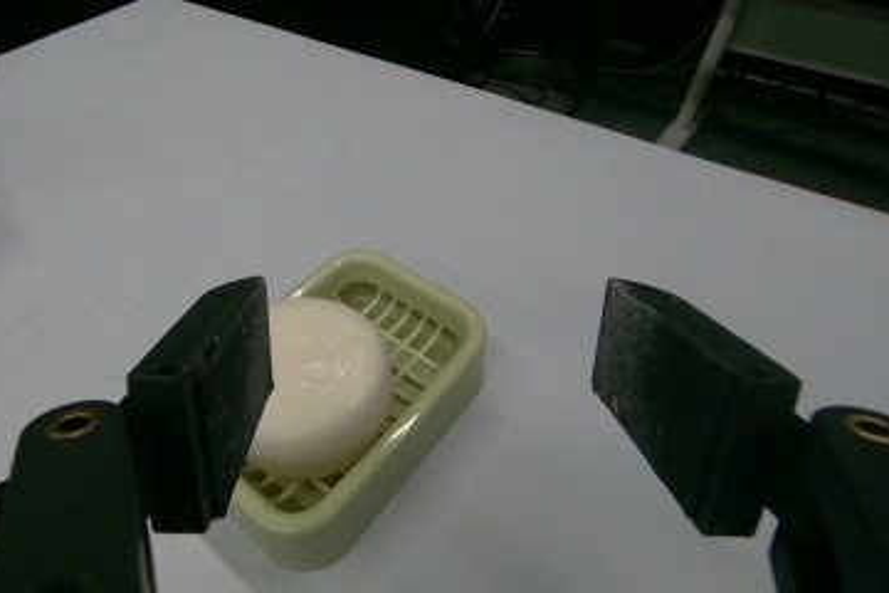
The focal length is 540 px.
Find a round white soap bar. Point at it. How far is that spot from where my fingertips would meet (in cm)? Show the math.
Where the fingertips would meet: at (431, 327), depth ≈ 11.2 cm
Round white soap bar: at (327, 411), depth ≈ 17.9 cm
Ahead = object depth - fingertip depth = 17.9 - 11.2 = 6.7 cm
Right of the fingertips ≈ -3.0 cm
Down from the fingertips ≈ 3.2 cm
Straight-line distance = √(ahead² + right² + down²) = √(6.7² + (-3.0)² + 3.2²) = 8.0 cm
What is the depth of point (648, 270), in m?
0.28
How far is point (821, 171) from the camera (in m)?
1.38
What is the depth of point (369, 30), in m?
1.50
